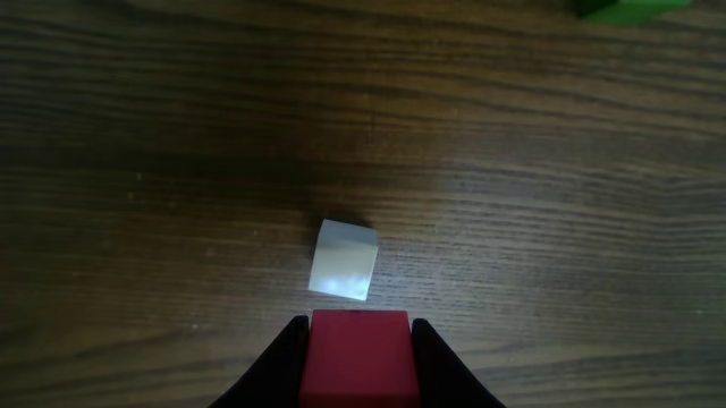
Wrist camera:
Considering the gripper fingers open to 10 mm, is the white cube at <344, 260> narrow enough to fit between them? No.
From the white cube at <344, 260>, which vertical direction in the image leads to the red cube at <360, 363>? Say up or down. Down.
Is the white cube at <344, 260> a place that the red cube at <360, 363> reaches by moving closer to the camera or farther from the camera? Farther.
